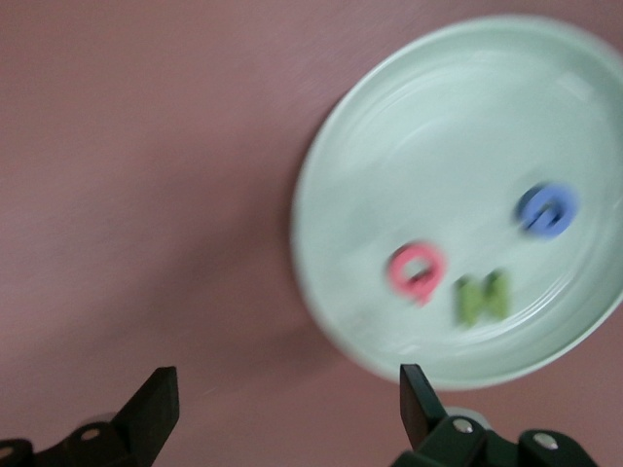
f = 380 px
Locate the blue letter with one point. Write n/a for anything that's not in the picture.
column 545, row 208

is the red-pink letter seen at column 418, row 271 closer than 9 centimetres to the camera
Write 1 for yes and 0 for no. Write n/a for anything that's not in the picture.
0

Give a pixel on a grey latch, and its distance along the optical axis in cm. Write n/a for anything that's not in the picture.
n/a

